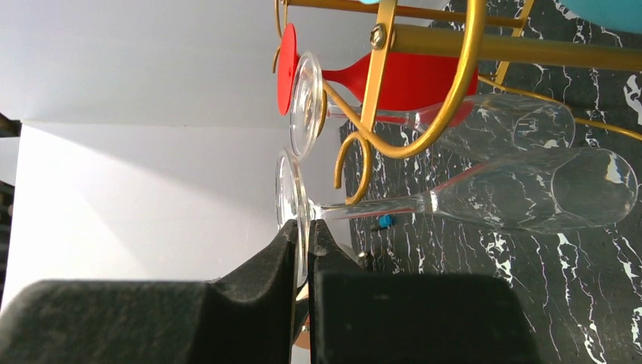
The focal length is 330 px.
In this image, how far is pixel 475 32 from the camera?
7.9cm

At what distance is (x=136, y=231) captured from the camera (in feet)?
3.06

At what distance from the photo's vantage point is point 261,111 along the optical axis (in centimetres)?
99.7

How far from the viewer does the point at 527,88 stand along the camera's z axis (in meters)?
0.43

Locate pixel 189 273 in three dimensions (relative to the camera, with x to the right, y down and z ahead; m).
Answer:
(-0.380, 0.253, 0.942)

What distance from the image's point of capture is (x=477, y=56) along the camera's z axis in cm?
8.1

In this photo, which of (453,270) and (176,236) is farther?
(176,236)

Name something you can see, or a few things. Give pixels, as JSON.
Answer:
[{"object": "red glass", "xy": [401, 76]}, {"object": "gold wine glass rack", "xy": [456, 91]}, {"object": "clear wine glass", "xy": [522, 193]}]

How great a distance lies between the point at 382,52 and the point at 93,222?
1.03m

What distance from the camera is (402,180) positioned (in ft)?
2.46

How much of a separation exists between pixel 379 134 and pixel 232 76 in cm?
39.7

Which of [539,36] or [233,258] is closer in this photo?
[539,36]

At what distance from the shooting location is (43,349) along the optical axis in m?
0.03

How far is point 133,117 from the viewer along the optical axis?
966 millimetres

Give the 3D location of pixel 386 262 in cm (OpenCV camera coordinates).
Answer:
(16.4, 19.3, 82.7)

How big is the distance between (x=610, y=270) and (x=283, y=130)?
36.85 inches

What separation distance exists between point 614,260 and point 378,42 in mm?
382

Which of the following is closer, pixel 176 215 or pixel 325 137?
pixel 176 215
